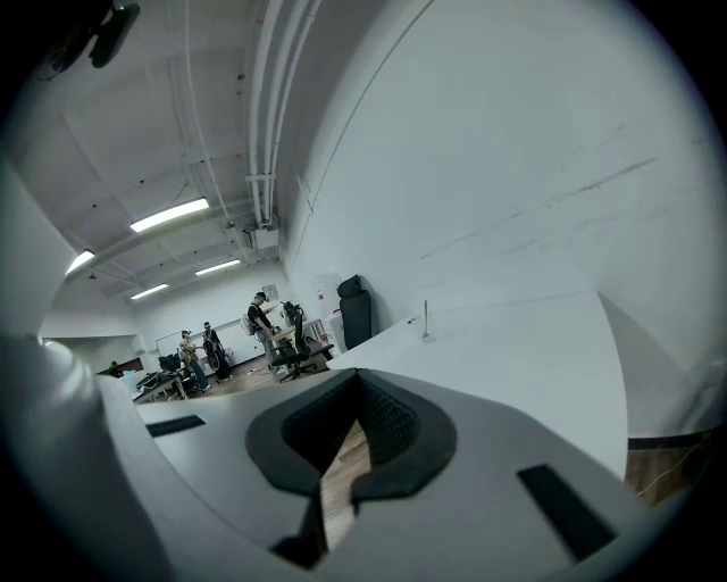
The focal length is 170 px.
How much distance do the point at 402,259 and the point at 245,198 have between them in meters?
3.62

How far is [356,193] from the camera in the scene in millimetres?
1158

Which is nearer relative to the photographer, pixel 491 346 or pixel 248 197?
pixel 491 346

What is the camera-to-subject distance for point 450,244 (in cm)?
71.8

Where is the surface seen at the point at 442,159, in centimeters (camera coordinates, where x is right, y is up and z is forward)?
(33.4, 54.2, 59.2)

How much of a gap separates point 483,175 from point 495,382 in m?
0.67

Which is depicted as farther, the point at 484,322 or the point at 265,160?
the point at 265,160

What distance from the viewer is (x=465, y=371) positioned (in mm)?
348

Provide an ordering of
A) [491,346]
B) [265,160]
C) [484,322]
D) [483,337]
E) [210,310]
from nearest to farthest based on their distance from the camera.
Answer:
1. [491,346]
2. [483,337]
3. [484,322]
4. [265,160]
5. [210,310]

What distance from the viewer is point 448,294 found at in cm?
81.4

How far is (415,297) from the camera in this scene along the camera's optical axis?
1.02 metres

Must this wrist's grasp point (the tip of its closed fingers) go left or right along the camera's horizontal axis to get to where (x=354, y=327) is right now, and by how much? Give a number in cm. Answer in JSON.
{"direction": "left", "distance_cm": 6.7}

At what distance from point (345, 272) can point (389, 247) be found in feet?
2.41

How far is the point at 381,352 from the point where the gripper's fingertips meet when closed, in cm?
60.3

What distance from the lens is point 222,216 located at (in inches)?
110.26

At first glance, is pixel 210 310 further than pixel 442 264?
Yes

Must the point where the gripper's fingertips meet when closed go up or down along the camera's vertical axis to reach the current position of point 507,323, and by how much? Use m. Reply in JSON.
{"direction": "down", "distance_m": 0.060}

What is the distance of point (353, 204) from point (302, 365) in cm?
280.2

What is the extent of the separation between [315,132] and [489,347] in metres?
2.10

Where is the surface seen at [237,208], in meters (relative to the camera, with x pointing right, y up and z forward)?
(-2.618, 1.648, 2.936)

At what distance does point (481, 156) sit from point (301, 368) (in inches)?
122.17

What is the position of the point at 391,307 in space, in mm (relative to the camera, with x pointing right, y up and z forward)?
(206, -148, 1257)

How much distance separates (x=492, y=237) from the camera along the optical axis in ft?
1.81

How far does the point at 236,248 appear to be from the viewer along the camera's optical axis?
161.30 inches

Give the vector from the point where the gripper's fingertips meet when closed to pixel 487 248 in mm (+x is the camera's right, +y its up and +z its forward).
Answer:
(495, 207, 474)

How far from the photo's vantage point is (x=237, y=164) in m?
2.11

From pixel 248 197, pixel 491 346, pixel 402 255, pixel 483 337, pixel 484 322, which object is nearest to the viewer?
pixel 491 346
